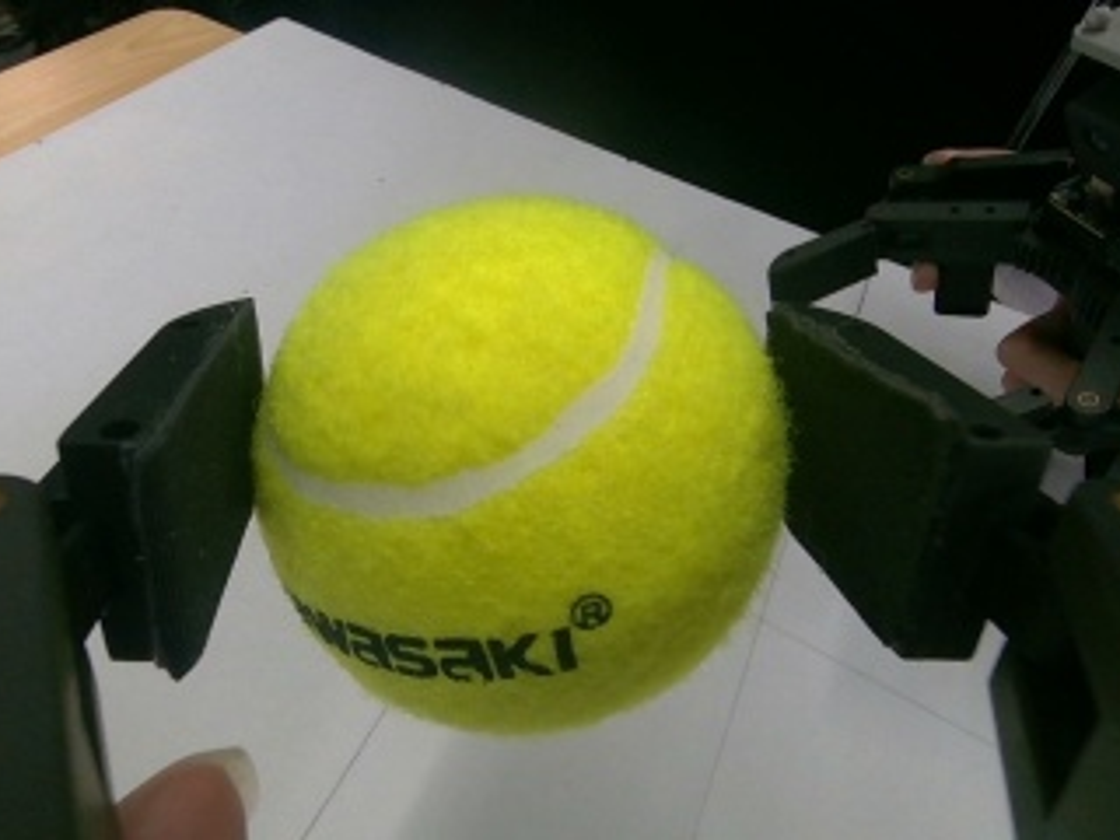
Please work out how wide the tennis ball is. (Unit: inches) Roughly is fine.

2 inches

